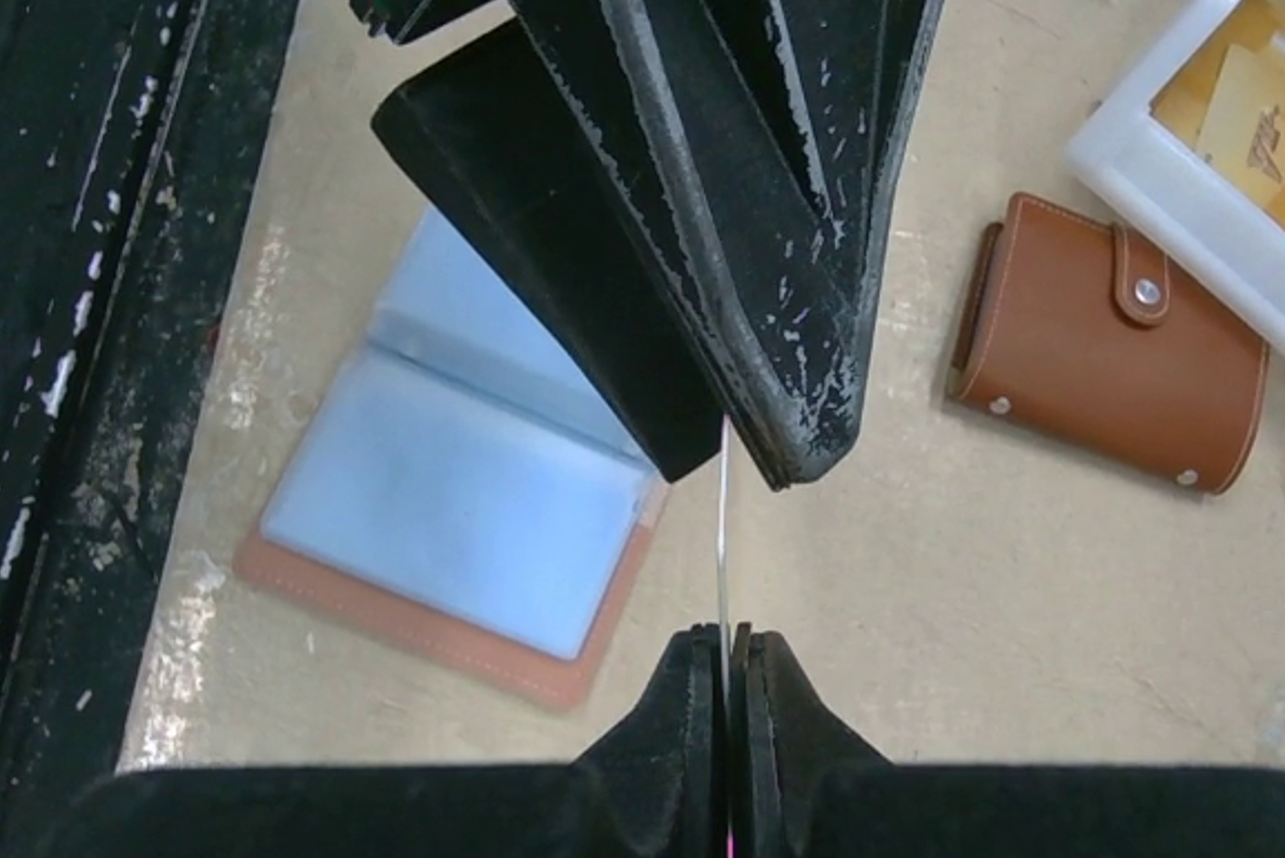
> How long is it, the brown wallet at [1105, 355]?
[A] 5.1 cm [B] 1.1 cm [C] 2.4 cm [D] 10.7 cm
D
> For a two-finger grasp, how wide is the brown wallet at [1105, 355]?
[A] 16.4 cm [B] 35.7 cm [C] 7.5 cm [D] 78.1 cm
C
